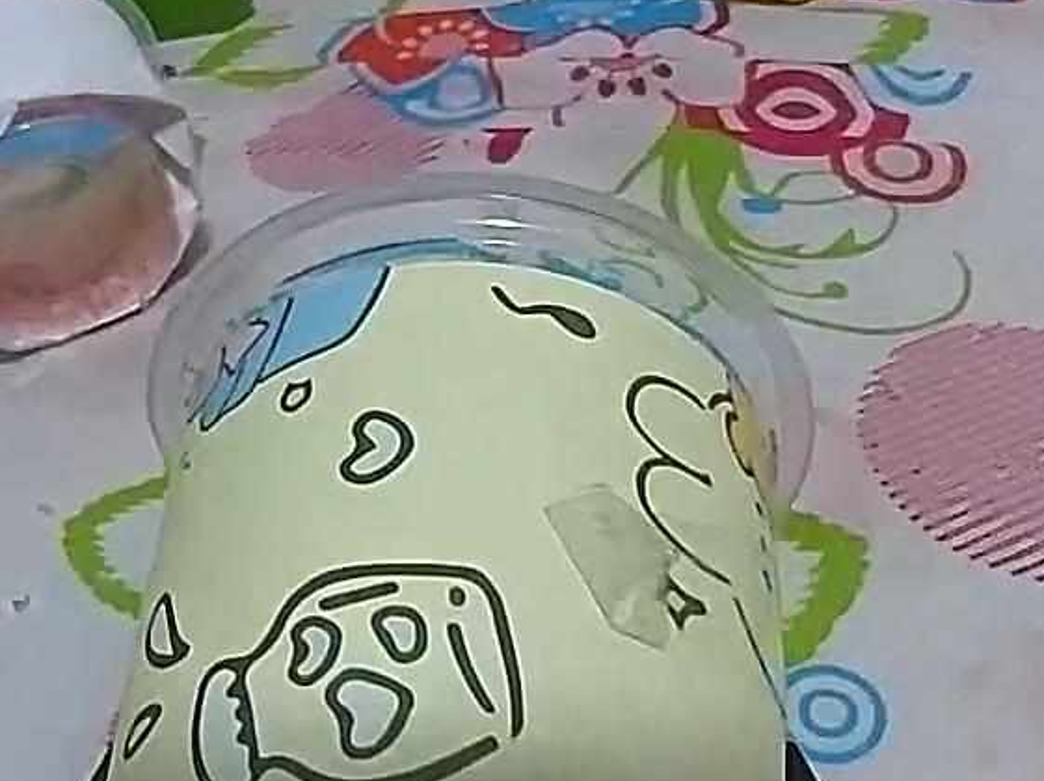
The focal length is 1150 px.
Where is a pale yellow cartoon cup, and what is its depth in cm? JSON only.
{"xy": [445, 750], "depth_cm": 7.5}
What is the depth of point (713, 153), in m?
0.254
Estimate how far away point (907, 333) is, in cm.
19.4
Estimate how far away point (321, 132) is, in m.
0.299
